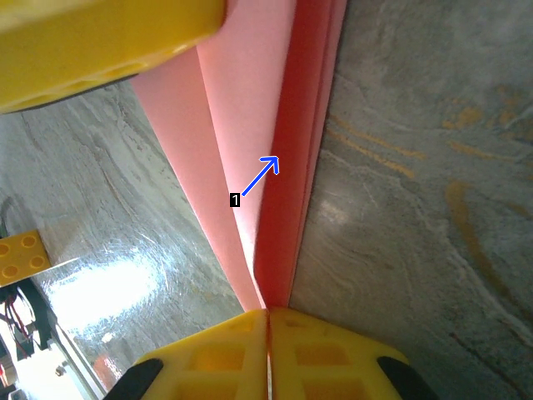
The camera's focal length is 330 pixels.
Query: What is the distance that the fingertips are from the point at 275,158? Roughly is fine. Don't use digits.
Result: Five centimetres
